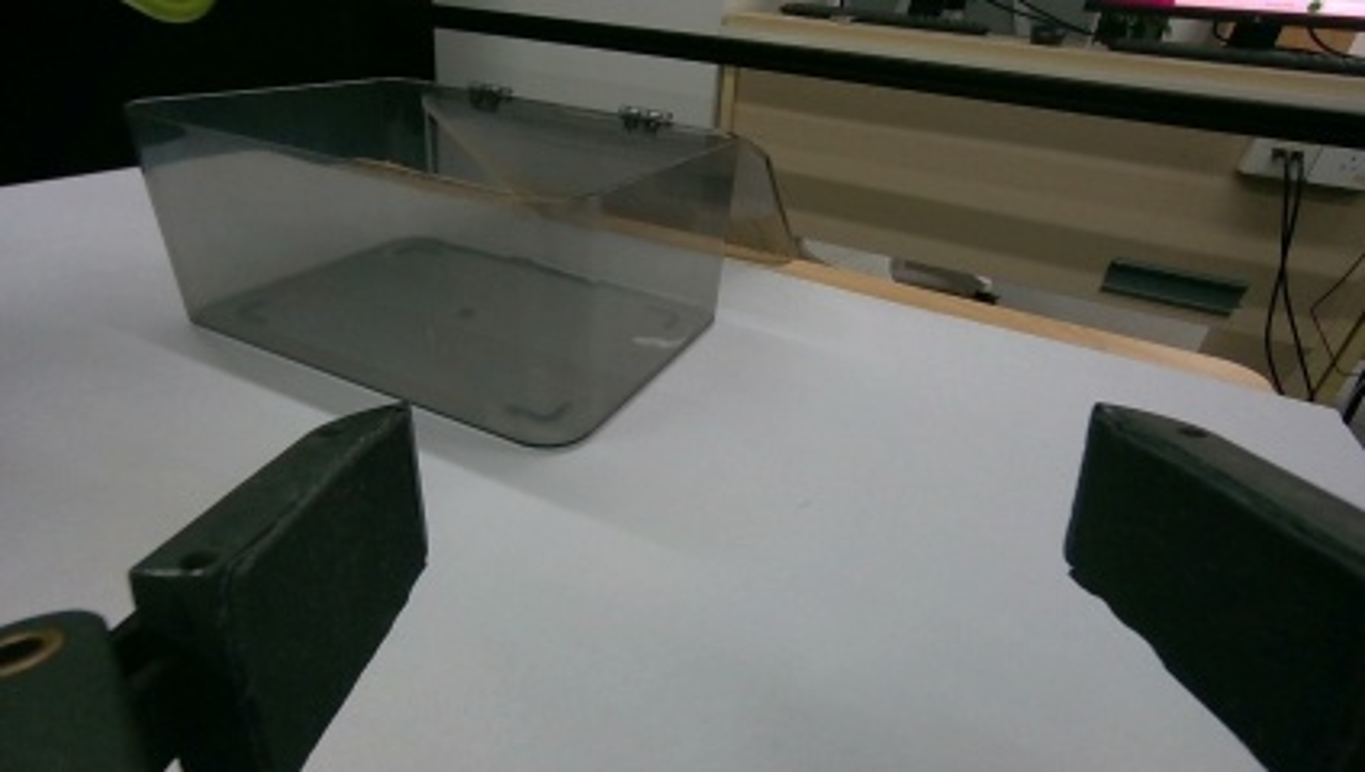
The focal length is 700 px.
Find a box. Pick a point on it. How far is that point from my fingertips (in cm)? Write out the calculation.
Where the fingertips would meet: pixel (736, 439), depth ≈ 11.2 cm
Box: pixel (436, 242), depth ≈ 24.3 cm
Forward = object depth - fingertip depth = 24.3 - 11.2 = 13.1 cm
Right of the fingertips ≈ -9.4 cm
Down from the fingertips ≈ -5.9 cm
Distance = √(forward² + right² + down²) = √(13.1² + (-9.4)² + (-5.9)²) = 17.2 cm
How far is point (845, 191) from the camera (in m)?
1.454
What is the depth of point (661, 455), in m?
0.274
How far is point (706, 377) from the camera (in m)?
0.330
